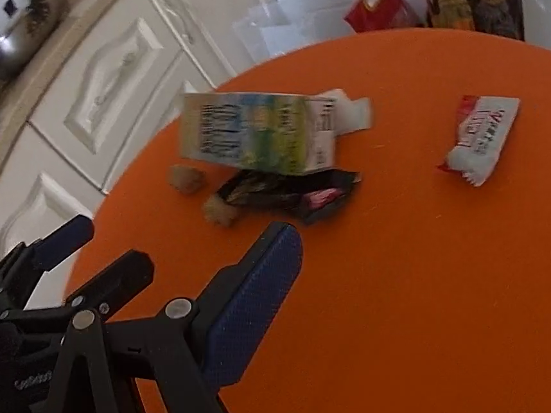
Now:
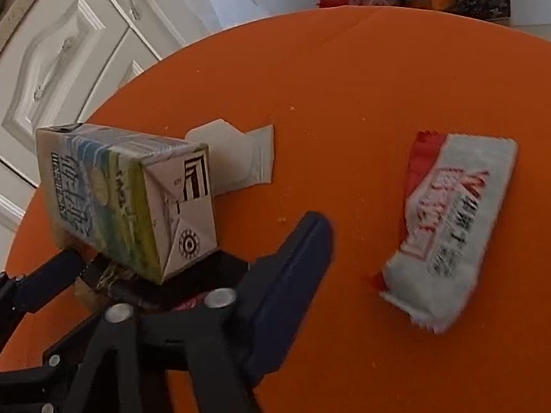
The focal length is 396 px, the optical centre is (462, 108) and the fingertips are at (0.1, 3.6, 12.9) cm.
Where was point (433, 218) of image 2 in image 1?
[475, 128]
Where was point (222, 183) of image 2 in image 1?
[339, 127]
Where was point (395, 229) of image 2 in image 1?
[452, 143]
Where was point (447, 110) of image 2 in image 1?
[483, 89]
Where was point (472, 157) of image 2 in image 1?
[495, 105]
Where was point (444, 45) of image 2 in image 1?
[477, 49]
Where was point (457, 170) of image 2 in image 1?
[487, 110]
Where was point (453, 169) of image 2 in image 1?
[484, 111]
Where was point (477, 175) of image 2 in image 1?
[497, 112]
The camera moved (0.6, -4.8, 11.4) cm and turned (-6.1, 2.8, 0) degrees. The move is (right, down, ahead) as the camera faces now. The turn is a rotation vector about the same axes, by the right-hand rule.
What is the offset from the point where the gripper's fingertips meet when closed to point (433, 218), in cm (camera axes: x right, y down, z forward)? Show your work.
Same point in image 1: (475, 128)
Lens distortion: small
Without the rotation = (475, 128) rotated by (6.1, -2.8, 0) degrees = (456, 86)
Shift in y = 86 − 218 = -132 px
Pixels from centre = 86 − 108 = -22 px
Depth = (focal length × move down − pixels from centre × move ahead) ÷ shift = (396 × (-4.8) − (-22) × 11.4) ÷ (-132) = (-1900.8 − (-250.8)) ÷ (-132) = -1650 ÷ (-132) = 12.5 cm
Right of the camera = (x − centre x) × depth ÷ focal length = (433 − 462) × 12.5 ÷ 396 = -0.9 cm
Down from the camera = (y − centre y) × depth ÷ focal length = (218 − 108) × 12.5 ÷ 396 = 3.5 cm
From the fingertips = (right, down, depth) − fingertips = (-0.9, 3.5, 12.5) − (0.1, 3.6, 12.9) = (-1.0, -0.1, -0.4) cm
Would the fingertips close on that exact spot? yes
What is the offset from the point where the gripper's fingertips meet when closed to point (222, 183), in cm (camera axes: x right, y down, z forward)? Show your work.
Same point in image 1: (339, 127)
Lens distortion: too large to triangulate
Depth by eye ≈ 15.1 cm
Right of the camera ≈ -10.7 cm
Down from the camera ≈ 3.3 cm
From the fingertips = (right, down, depth) − fingertips = (-10.7, 3.3, 15.1) − (0.1, 3.6, 12.9) = (-10.8, -0.3, 2.2) cm
Would the fingertips close on that exact spot? no
